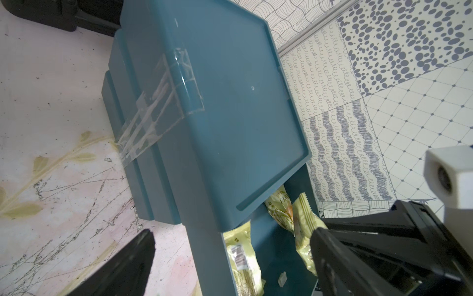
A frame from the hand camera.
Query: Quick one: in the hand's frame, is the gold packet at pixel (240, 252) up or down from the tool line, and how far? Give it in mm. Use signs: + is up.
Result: -91
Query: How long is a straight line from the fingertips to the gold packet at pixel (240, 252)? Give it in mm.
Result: 104
